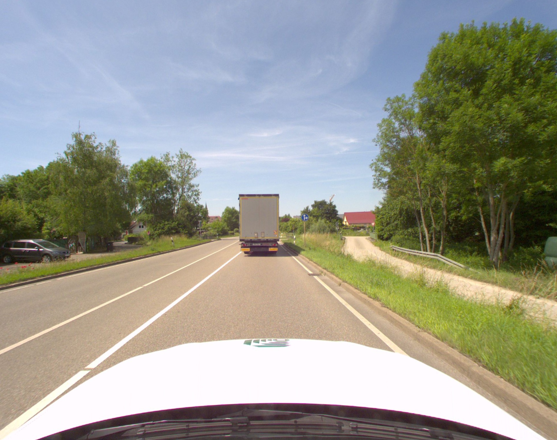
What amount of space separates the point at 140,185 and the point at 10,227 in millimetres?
21718

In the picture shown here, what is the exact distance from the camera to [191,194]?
54.9 metres

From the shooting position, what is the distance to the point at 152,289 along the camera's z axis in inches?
294

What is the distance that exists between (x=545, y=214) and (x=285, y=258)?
2363cm

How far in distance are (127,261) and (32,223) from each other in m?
15.4

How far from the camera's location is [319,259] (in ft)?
41.4

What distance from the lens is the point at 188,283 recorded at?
8.45 meters

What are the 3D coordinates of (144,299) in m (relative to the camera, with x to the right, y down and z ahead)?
(-3.10, 1.82, 6.22)

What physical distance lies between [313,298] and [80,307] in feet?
16.4

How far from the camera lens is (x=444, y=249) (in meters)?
25.6

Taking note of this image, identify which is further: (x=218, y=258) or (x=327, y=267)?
(x=218, y=258)

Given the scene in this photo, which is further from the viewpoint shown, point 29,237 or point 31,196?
point 31,196

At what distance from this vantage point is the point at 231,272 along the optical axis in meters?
10.8

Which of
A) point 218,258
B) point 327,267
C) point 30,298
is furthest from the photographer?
point 218,258

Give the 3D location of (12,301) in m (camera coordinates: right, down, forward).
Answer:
(-6.21, 1.86, 6.12)

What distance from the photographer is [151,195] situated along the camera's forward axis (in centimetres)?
4382

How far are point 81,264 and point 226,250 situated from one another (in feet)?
39.9

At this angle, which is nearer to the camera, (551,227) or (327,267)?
(327,267)

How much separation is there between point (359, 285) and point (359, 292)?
36 cm

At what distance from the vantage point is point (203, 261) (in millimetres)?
15046

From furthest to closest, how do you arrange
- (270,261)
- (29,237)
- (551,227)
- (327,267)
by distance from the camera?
(551,227), (29,237), (270,261), (327,267)

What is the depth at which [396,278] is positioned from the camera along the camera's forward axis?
788 cm

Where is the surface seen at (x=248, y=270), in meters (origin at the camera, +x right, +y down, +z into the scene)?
(-1.23, 2.03, 11.28)
